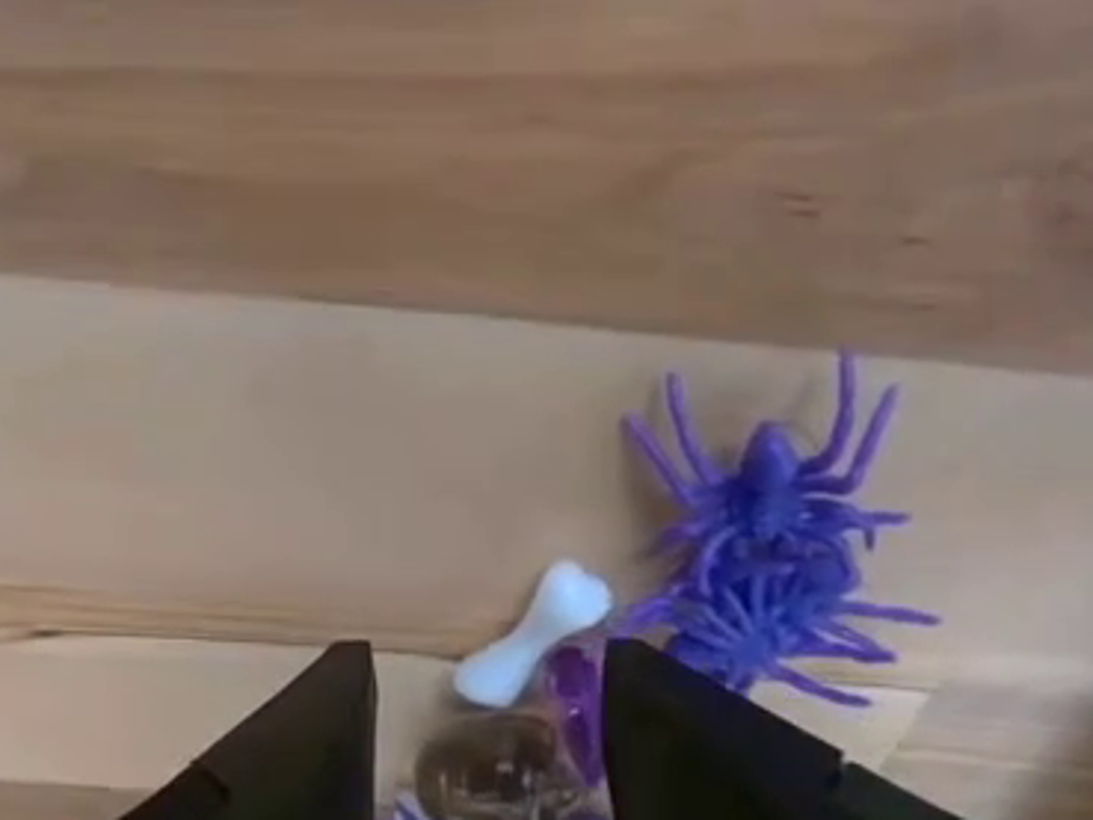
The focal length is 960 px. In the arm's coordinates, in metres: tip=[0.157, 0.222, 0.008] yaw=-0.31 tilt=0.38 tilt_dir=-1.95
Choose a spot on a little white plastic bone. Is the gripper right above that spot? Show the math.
Little white plastic bone: at (534, 634)
Spot straight below the gripper: (499, 576)
Error right in the image ≈ 0.005 m
Error up in the image ≈ -0.010 m
Image right, in the arm's axes = (cos(yaw), sin(yaw)) = (cos(-0.31), sin(-0.31)) = (0.952, -0.305)
Image up, in the arm's axes = (-sin(yaw), cos(yaw)) = (0.305, 0.952)
Move = error right · image right + error up · image up = 0.005 · (0.952, -0.305) + (-0.010) · (0.305, 0.952) = (0.002, -0.011) m
Target = tip + move = (0.157, 0.222) + (0.002, -0.011) = (0.159, 0.211) m
Length of the move = √(0.002² + (-0.011)²) = 0.011 m
Lined up (within 0.02 m)? 0.011 < 0.02, so yes
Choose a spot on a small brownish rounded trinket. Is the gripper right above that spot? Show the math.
Small brownish rounded trinket: at (490, 774)
Spot straight below the gripper: (499, 576)
Error right in the image ≈ 0.001 m
Error up in the image ≈ -0.040 m
Image right, in the arm's axes = (cos(yaw), sin(yaw)) = (cos(-0.31), sin(-0.31)) = (0.952, -0.305)
Image up, in the arm's axes = (-sin(yaw), cos(yaw)) = (0.305, 0.952)
Move = error right · image right + error up · image up = 0.001 · (0.952, -0.305) + (-0.040) · (0.305, 0.952) = (-0.011, -0.038) m
Target = tip + move = (0.157, 0.222) + (-0.011, -0.038) = (0.146, 0.184) m
Length of the move = √((-0.011)² + (-0.038)²) = 0.040 m
Lined up (within 0.02 m)? 0.040 ≥ 0.02, so no
